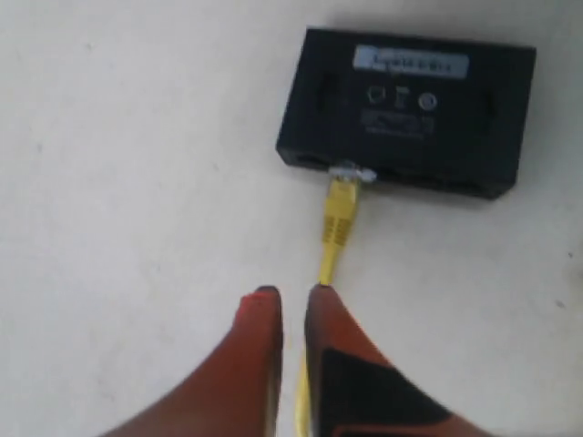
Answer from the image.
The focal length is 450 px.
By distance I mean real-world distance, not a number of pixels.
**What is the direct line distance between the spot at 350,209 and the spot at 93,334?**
~11.2 centimeters.

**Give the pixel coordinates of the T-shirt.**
I can't tell, because I don't see any T-shirt.

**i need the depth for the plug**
~16.3 centimeters.

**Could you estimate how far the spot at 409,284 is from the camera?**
~16.3 centimeters.

